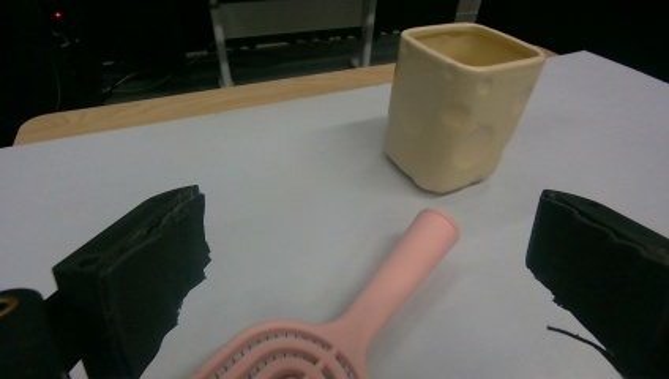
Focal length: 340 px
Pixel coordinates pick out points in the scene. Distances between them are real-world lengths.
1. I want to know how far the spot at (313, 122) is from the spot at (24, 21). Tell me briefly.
Around 130.3 cm.
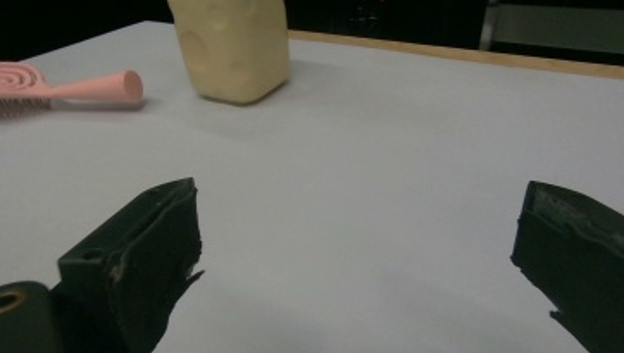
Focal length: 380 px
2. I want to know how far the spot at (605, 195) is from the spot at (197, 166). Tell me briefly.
Around 26.9 cm.
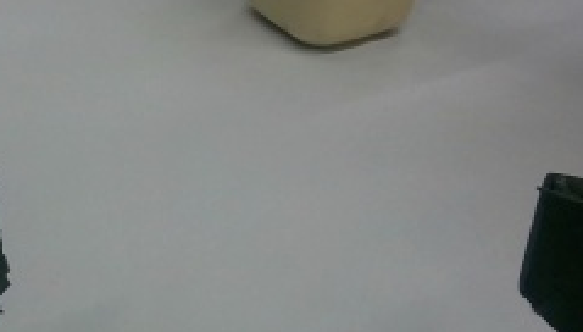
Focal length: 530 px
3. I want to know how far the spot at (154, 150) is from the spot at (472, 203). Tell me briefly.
Around 13.2 cm.
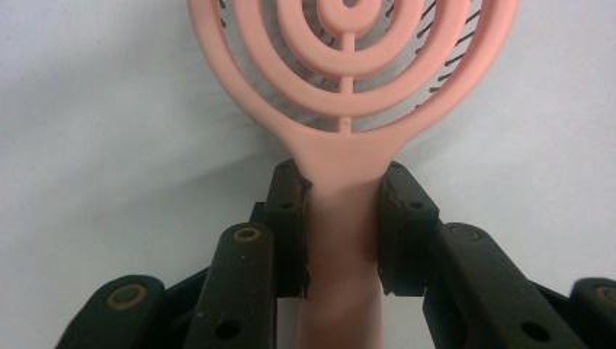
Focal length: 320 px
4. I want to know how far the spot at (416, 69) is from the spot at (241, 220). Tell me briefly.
Around 7.7 cm.
